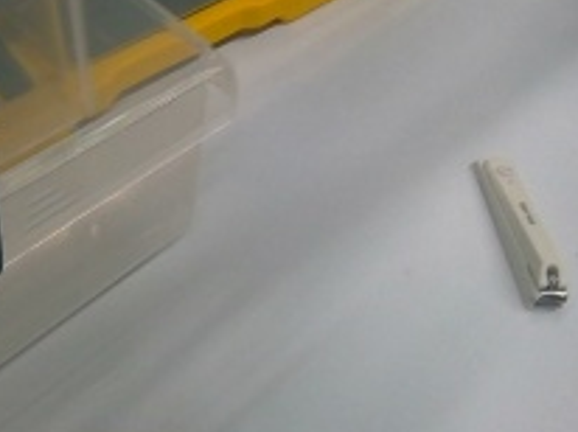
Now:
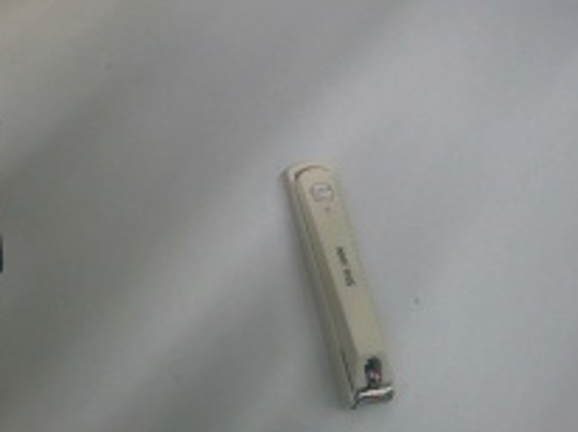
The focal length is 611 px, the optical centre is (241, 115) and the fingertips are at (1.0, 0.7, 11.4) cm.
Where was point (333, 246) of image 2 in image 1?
[516, 201]
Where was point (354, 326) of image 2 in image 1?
[538, 246]
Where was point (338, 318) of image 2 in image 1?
[524, 244]
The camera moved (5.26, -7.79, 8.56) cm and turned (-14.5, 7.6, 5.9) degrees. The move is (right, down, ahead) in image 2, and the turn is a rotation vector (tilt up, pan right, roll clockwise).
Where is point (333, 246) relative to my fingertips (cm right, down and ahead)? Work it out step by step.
In image 1: (516, 201)
Lens distortion: small
Without the rotation = (516, 201) rotated by (14.5, -7.6, -5.9) degrees = (423, 22)
Shift in y = 22 - 246 = -224 px
Pixels from centre = 22 - 115 = -93 px
Depth = (focal length * move down - pixels from centre * move ahead) / shift = (611 * (-7.79) - (-93) * 8.56) / (-224) = (-4759.69 - (-796.08)) / (-224) = -3963.61 / (-224) = 17.7 cm
Right of the camera = (x - centre x) * depth / focal length = (333 - 241) * 17.7 / 611 = 2.7 cm
Down from the camera = (y - centre y) * depth / focal length = (246 - 115) * 17.7 / 611 = 3.8 cm
From the fingertips = (right, down, depth) - fingertips = (2.7, 3.8, 17.7) - (1.0, 0.7, 11.4) = (1.7, 3.1, 6.3) cm
Would closing now pinch that exact spot? no
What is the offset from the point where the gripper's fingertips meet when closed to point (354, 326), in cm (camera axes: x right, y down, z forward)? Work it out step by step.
In image 1: (538, 246)
Lens distortion: small
Without the rotation = (538, 246) rotated by (14.5, -7.6, -5.9) degrees = (443, 62)
Shift in y = 62 - 326 = -264 px
Pixels from centre = 62 - 115 = -53 px
Depth = (focal length * move down - pixels from centre * move ahead) / shift = (611 * (-7.79) - (-53) * 8.56) / (-264) = (-4759.69 - (-453.68)) / (-264) = -4306.01 / (-264) = 16.3 cm
Right of the camera = (x - centre x) * depth / focal length = (354 - 241) * 16.3 / 611 = 3.0 cm
Down from the camera = (y - centre y) * depth / focal length = (326 - 115) * 16.3 / 611 = 5.6 cm
From the fingertips = (right, down, depth) - fingertips = (3.0, 5.6, 16.3) - (1.0, 0.7, 11.4) = (2.0, 4.9, 4.9) cm
Would closing now pinch that exact spot? no
